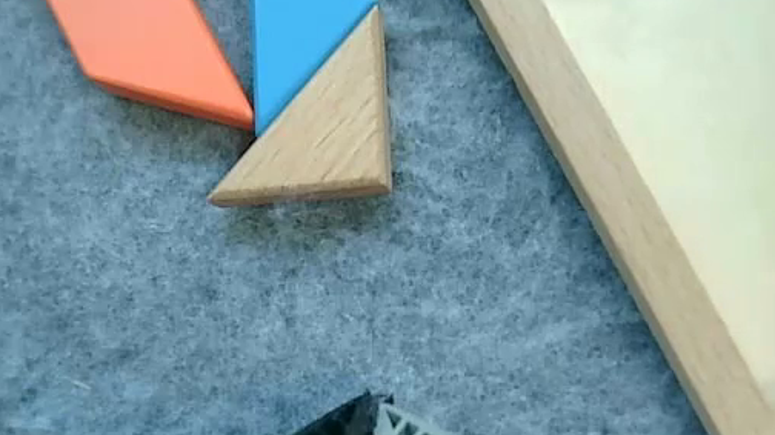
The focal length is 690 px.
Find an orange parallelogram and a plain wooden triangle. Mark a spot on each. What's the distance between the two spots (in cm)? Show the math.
Orange parallelogram: at (129, 17), depth ≈ 13.3 cm
Plain wooden triangle: at (325, 148), depth ≈ 12.7 cm
Offset in the image plane ≈ 4.6 cm
Depth offset = 13.3 - 12.7 = 0.6 cm
Distance = √(offset in the image plane² + depth offset²) = √(4.6² + 0.6²) = 4.6 cm
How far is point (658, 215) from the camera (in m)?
0.13
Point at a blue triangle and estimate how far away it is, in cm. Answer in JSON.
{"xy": [308, 5], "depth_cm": 13.0}
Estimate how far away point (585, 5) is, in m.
0.13
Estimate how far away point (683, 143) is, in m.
0.13
